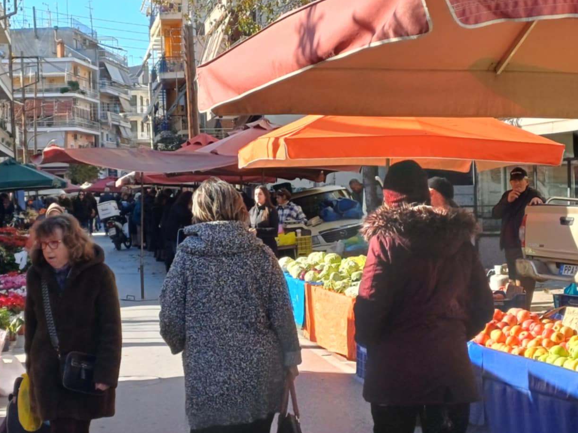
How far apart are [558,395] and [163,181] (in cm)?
1681

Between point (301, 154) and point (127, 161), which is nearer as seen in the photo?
point (301, 154)

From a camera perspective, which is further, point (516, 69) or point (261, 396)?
point (516, 69)

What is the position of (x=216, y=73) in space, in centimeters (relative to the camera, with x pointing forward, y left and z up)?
(453, 33, 65)

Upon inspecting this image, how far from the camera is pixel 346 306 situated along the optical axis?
10056 millimetres

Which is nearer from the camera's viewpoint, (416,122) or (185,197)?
(416,122)

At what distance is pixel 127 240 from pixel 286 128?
25.0 metres

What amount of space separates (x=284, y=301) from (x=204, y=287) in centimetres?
39

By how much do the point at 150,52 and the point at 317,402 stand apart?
70.2 m

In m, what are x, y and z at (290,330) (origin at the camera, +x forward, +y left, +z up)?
(4.65, 0.00, -0.53)

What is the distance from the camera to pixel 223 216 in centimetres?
465

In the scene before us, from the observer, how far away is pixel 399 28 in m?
3.15

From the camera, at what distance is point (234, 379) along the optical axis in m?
4.52

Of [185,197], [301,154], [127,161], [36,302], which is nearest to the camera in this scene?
[36,302]

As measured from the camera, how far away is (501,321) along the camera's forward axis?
6.82 m

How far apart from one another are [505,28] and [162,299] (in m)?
2.24

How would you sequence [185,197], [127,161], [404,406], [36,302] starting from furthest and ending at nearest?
[185,197]
[127,161]
[36,302]
[404,406]

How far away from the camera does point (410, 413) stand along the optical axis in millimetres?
4510

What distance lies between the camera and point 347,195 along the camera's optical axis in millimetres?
23024

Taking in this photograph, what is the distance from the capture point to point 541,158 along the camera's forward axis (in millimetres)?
9771

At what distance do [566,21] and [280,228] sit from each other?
41.6ft

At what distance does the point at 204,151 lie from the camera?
57.4 ft

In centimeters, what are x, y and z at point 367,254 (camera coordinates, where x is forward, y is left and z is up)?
(441, -35, -17)
